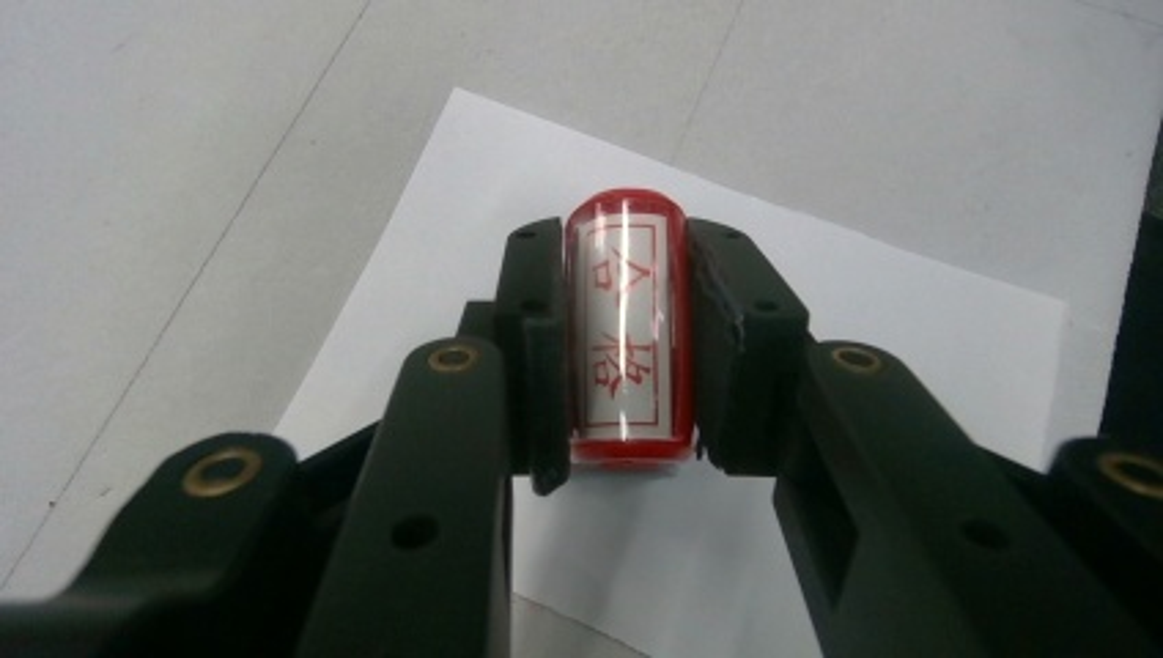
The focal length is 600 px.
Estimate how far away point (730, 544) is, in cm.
12.3
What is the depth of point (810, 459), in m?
0.08
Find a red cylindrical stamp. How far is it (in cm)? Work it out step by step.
Location: (626, 335)
Opposite edges: (625, 190), (632, 466)
Size in the image = sqrt((632 - 625)^2 + (466 - 190)^2) = 276 px
True size ≈ 4.8 cm
Depth = focal length * true size / size in the image = 600 * 4.8 / 276 = 10.4 cm
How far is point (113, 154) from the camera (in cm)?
14.7
